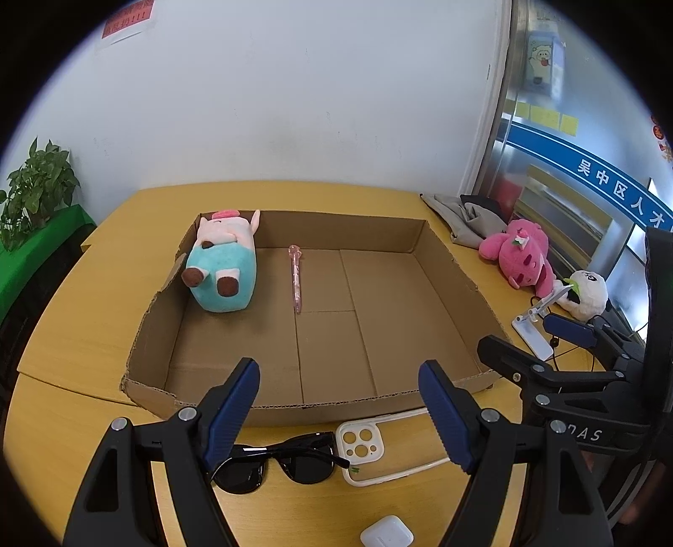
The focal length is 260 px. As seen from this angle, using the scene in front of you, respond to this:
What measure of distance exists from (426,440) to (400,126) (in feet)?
3.03

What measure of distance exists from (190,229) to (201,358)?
208 mm

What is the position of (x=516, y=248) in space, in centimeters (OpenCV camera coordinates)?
(42.2, -10.2, 49.8)

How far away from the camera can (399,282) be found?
466 millimetres

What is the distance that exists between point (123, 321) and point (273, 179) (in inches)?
27.36

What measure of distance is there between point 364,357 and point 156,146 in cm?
94.1

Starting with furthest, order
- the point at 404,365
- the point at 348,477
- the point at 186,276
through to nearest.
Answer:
the point at 404,365 > the point at 186,276 > the point at 348,477

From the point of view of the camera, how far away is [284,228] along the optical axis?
46.1 centimetres

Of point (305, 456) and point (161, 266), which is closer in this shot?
point (305, 456)

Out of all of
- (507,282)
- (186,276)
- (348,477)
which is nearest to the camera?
(348,477)

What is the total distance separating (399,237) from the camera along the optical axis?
1.703 feet

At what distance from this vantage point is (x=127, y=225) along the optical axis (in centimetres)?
51.4

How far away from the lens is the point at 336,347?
337 mm

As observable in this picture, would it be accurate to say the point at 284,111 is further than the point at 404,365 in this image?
Yes

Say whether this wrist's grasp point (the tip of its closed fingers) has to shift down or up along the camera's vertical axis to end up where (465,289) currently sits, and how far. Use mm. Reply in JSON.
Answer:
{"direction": "up", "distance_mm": 38}

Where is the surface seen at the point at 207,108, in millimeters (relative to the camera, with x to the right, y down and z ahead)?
(-424, -592, 601)

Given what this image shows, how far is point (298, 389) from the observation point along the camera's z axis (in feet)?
0.92

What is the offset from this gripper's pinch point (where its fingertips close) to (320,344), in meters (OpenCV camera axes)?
(-0.022, 0.035, 0.207)

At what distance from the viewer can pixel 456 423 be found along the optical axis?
69 millimetres

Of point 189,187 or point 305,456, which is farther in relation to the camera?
point 189,187

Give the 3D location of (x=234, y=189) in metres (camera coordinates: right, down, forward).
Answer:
(-0.331, -0.329, 0.737)

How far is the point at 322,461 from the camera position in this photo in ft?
0.73

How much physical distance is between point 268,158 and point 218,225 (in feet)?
1.85

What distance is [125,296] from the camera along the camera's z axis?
33.8 centimetres

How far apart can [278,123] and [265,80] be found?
164mm

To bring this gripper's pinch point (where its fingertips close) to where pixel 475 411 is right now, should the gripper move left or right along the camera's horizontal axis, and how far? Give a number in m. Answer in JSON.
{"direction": "right", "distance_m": 0.047}

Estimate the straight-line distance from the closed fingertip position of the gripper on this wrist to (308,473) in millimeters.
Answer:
170
